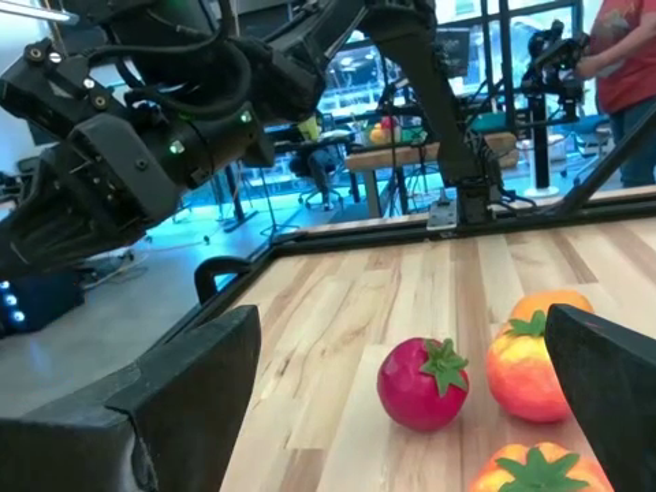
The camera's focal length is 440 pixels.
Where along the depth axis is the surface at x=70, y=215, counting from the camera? Roughly 24.1 centimetres.
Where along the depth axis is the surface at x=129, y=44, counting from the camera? Roughly 28.7 centimetres.
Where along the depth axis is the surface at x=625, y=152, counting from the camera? Roughly 64.1 centimetres.
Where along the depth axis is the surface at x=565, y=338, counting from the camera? Roughly 9.4 centimetres.
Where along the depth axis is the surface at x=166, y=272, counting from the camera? Roughly 386.0 centimetres.
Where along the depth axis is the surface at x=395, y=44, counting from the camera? Roughly 54.2 centimetres.
